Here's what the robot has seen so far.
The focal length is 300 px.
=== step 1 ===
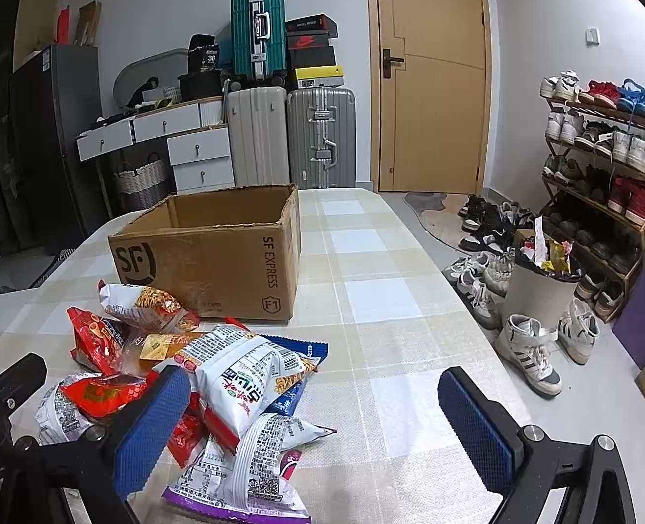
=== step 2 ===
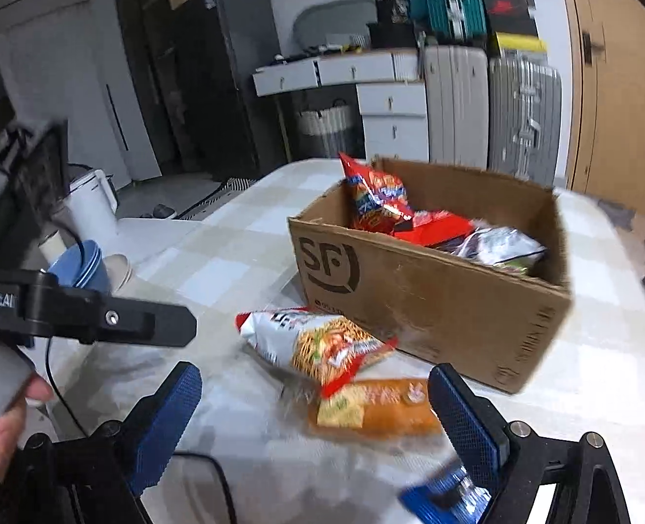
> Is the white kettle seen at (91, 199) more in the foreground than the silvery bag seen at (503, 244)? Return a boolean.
false
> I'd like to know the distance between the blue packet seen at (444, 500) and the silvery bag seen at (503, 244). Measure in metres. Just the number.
0.22
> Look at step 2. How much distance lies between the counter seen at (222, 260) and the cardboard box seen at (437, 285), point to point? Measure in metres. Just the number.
0.35
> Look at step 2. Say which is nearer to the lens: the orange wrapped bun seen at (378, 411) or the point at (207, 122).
orange wrapped bun seen at (378, 411)
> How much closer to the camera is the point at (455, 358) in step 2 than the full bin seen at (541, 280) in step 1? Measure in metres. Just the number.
0.61
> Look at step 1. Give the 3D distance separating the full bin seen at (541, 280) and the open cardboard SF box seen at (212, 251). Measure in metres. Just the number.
1.01
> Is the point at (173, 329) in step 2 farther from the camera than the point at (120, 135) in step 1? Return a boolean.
false
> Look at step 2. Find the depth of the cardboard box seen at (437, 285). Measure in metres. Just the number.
0.19
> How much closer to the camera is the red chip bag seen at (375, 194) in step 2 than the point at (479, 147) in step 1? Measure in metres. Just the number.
2.05
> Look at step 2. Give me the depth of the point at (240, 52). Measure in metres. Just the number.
1.66
